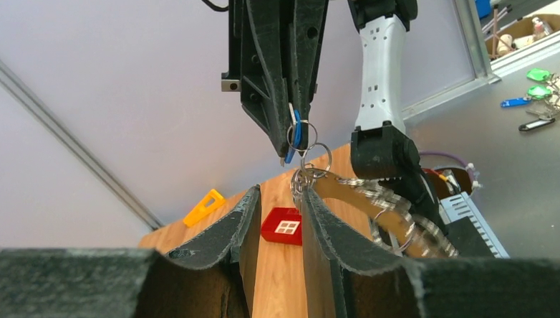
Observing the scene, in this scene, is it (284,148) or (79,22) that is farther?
(79,22)

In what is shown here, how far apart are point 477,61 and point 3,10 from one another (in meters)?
1.071

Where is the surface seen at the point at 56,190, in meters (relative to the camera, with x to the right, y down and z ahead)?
(-0.577, 0.081, 0.801)

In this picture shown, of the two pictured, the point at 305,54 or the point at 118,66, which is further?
the point at 118,66

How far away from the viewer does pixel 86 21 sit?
0.711 metres

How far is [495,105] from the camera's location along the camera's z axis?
0.581 meters

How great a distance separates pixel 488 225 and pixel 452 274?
0.458 m

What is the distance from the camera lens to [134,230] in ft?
3.158

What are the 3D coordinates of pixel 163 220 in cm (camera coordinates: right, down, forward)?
(-38.2, 20.2, 102.2)

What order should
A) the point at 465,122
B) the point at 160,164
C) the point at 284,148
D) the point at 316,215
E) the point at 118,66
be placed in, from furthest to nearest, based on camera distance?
the point at 160,164, the point at 118,66, the point at 465,122, the point at 284,148, the point at 316,215

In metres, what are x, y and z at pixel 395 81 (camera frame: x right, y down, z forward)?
(0.179, -0.120, 0.474)

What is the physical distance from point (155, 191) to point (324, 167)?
547 millimetres

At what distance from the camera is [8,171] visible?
0.726m

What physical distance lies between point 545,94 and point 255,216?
63.7 centimetres

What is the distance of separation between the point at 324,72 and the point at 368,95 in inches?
11.10

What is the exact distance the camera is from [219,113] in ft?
2.654

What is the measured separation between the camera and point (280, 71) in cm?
19.3

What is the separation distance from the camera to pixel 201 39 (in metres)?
0.714

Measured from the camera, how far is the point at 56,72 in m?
0.781

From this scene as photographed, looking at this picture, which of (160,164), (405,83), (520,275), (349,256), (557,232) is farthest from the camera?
(160,164)

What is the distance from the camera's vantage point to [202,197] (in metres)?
0.957

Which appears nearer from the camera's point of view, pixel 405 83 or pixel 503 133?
pixel 503 133

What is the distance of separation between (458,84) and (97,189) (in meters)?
1.000
